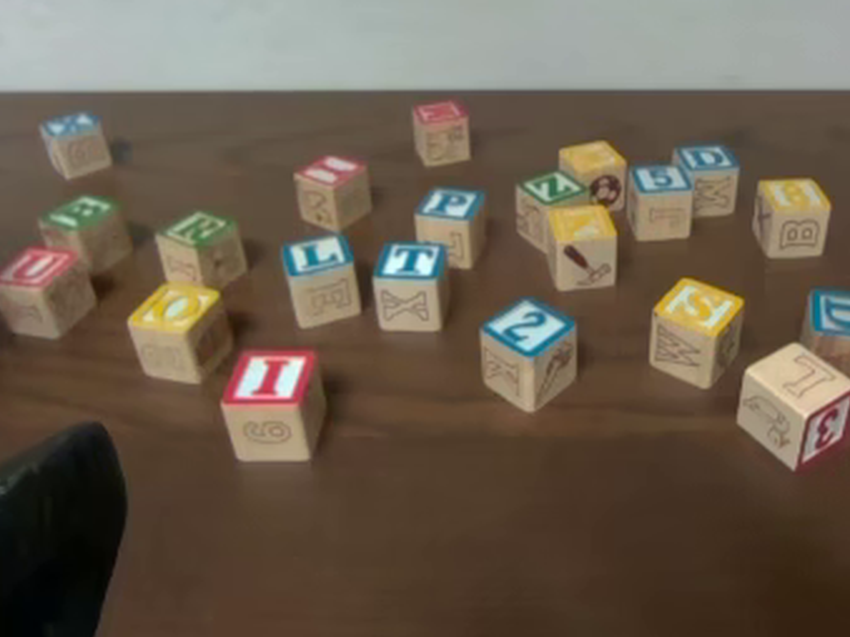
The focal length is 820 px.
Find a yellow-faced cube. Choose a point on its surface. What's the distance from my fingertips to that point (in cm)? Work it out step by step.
Where the fingertips would meet: at (524, 500), depth ≈ 9.5 cm
Yellow-faced cube: at (698, 314), depth ≈ 34.3 cm
Forward = object depth - fingertip depth = 34.3 - 9.5 = 24.8 cm
Right of the fingertips ≈ 7.3 cm
Down from the fingertips ≈ 1.3 cm
Total distance = √(forward² + right² + down²) = √(24.8² + 7.3² + 1.3²) = 25.9 cm
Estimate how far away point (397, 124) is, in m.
0.579
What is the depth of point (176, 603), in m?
0.267
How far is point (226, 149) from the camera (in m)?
0.549
